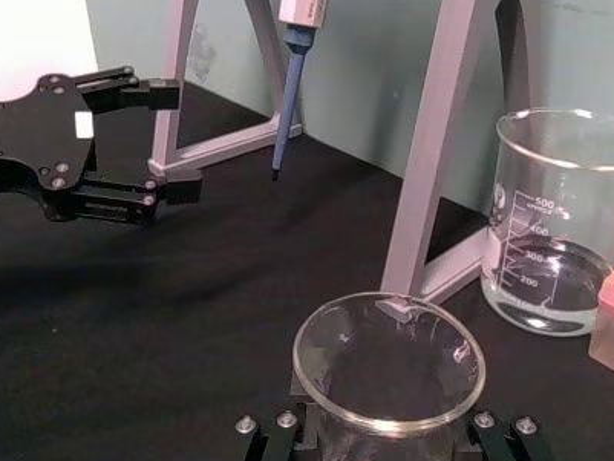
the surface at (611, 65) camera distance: 0.368 meters.
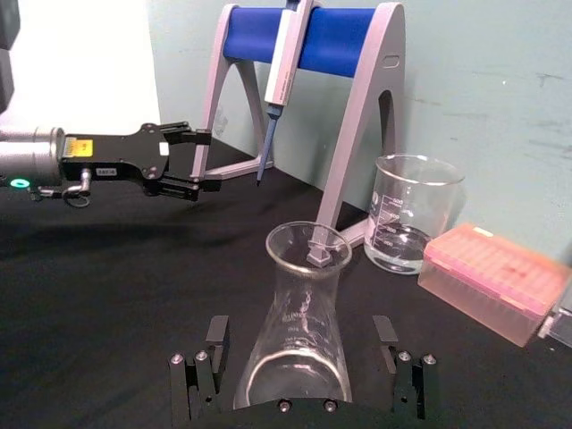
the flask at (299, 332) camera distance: 0.201 meters.
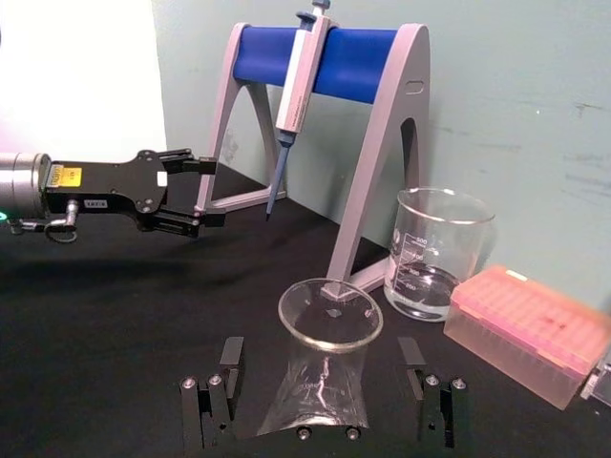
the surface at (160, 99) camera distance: 1.026 meters.
